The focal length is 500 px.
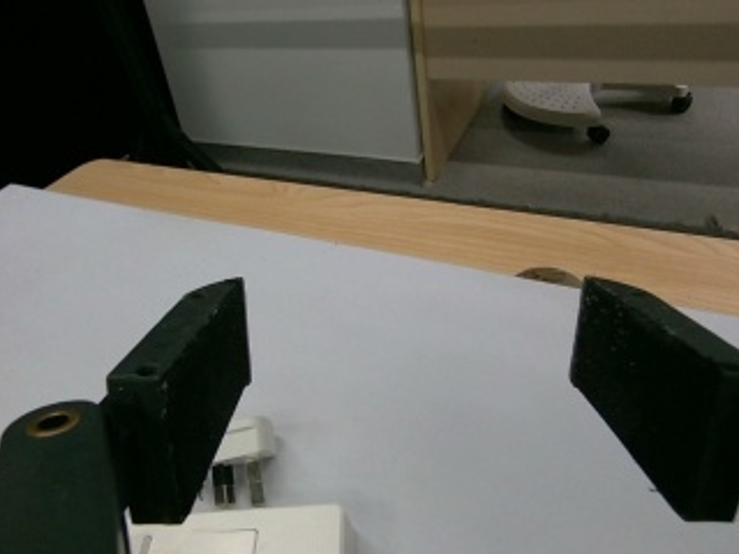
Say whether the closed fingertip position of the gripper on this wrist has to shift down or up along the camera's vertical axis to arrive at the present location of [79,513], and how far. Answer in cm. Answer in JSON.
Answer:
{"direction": "down", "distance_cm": 1.7}

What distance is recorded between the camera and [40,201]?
1.623ft

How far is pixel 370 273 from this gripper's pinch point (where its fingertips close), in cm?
22.9

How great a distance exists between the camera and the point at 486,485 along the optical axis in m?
0.223

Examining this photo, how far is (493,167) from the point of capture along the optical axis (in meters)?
1.563

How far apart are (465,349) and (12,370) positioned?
288mm

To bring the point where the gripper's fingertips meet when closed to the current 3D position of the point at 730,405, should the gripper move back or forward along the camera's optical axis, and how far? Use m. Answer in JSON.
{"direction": "back", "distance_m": 0.047}

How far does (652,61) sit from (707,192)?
0.422 meters

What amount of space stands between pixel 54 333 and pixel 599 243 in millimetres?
388

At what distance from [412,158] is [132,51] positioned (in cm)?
78.8

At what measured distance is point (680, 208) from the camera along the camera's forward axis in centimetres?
127.9

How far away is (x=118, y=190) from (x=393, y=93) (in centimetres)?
102.5

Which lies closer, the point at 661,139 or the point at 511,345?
the point at 511,345

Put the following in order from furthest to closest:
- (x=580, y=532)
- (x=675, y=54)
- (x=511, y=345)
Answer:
(x=675, y=54)
(x=511, y=345)
(x=580, y=532)

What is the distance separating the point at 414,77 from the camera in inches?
53.35

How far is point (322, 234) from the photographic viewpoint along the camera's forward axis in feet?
1.378

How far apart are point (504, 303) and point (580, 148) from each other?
1446 mm

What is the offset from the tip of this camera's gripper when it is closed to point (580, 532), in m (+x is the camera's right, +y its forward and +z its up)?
(0.077, 0.091, -0.098)

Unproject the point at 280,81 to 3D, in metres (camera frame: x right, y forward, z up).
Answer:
(-0.268, 1.510, 0.589)

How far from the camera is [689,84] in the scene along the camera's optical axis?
1.110 meters

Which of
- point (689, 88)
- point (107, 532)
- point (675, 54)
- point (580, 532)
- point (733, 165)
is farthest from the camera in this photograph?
point (689, 88)

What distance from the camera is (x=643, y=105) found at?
1.720m

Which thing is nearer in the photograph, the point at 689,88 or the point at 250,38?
the point at 250,38

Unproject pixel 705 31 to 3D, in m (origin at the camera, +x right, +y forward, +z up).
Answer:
(0.699, 1.036, 0.512)

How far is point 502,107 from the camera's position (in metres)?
1.853

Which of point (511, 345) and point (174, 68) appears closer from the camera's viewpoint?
point (511, 345)

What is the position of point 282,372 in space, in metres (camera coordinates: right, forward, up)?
(-0.050, 0.289, -0.055)
